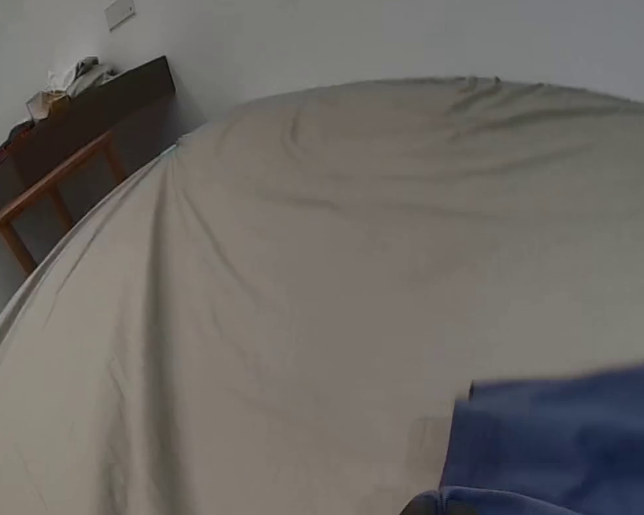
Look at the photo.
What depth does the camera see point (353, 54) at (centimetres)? 91.4 centimetres.
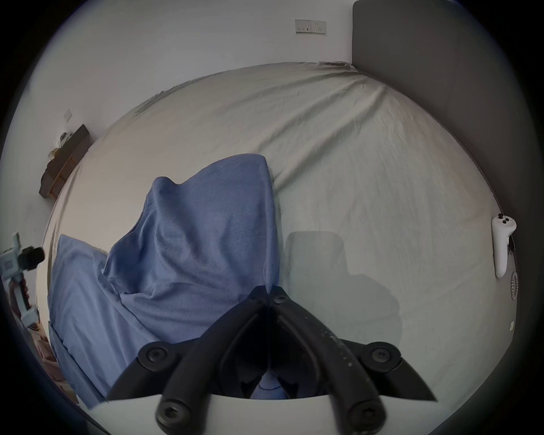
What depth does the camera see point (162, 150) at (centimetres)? 23.6 centimetres.
